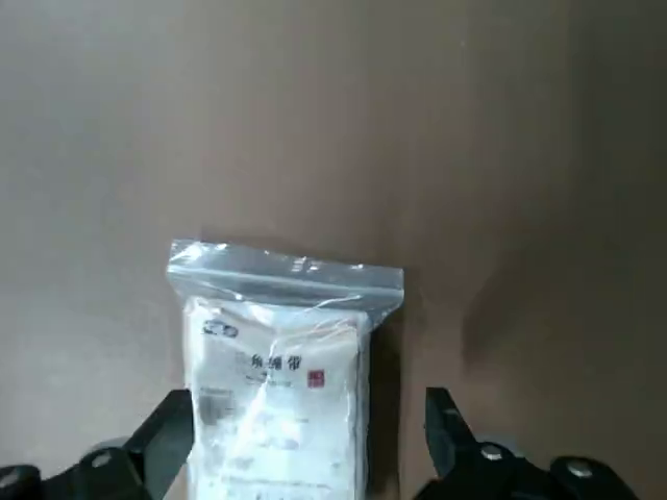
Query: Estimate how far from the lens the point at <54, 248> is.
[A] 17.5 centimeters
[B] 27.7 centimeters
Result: [A]
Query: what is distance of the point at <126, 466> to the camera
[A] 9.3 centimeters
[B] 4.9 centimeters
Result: [A]
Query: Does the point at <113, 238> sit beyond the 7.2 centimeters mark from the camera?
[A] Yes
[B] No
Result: [A]
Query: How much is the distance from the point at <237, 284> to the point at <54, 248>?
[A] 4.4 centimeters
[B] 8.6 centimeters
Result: [B]
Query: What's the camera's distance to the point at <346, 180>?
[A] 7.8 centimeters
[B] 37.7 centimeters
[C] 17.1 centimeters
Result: [C]
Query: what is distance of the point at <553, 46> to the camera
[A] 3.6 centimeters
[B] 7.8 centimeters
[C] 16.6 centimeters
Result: [C]
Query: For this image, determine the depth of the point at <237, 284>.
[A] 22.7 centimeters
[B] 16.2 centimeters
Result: [B]
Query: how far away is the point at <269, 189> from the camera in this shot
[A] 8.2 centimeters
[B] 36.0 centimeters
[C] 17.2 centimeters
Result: [C]
